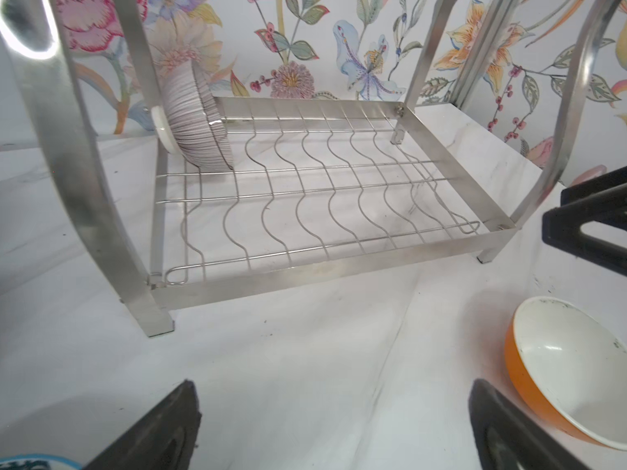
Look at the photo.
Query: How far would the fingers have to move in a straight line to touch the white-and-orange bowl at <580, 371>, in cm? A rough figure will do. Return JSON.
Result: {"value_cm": 32}
